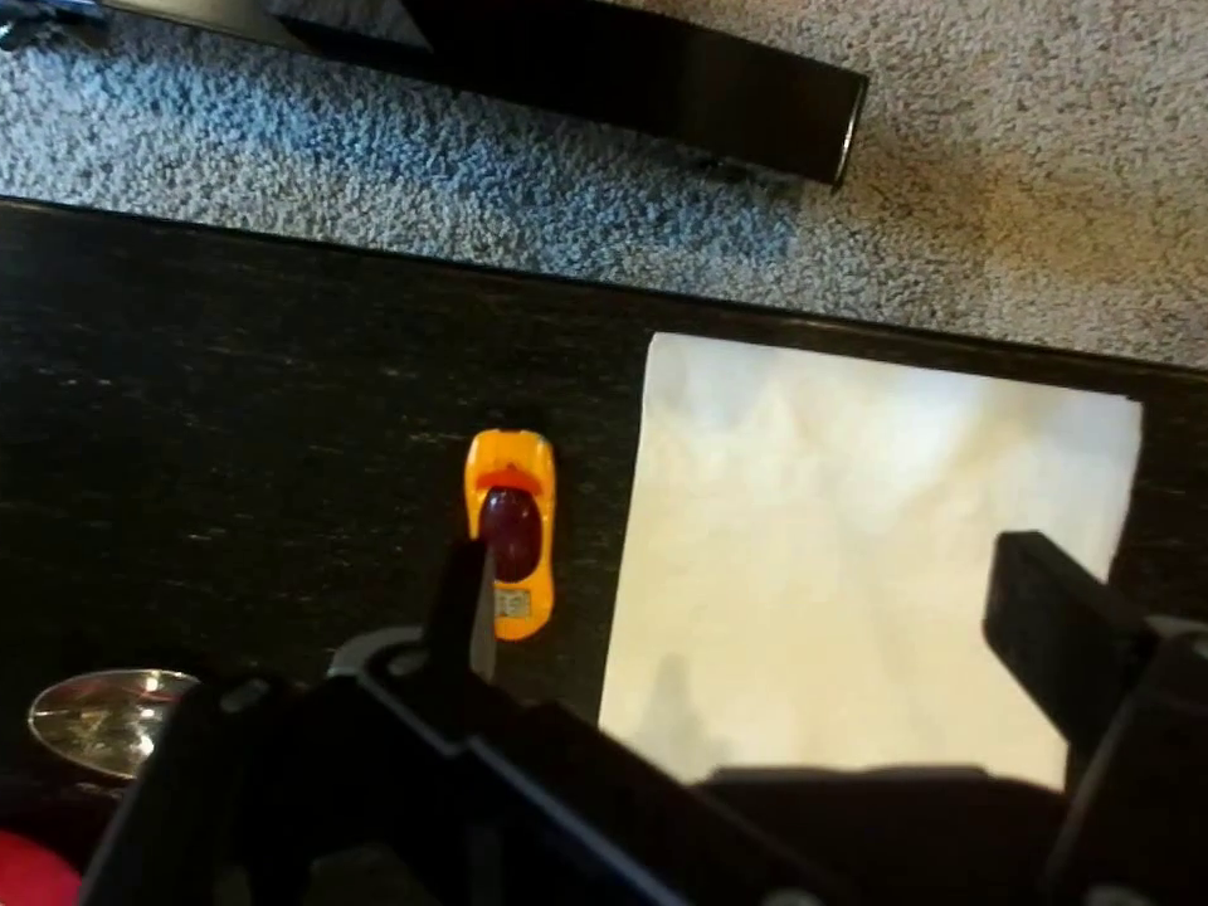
- how far away is the orange toy car from the camera in this shot
(in cm)
- Depth: 30.9 cm.
- Would you mind estimating how wide the orange toy car is (cm)?
- Approximately 2.8 cm.
- how far is the white sheet at pixel (836, 480) from the orange toy car at pixel (506, 463) in real life
(in cm)
- The distance is about 11.2 cm.
- Find the distance between the white sheet and the camera. (in cm)
- It's about 31.5 cm away.
- How big is the orange toy car along its longest side (cm)?
- My estimate is 7.2 cm.
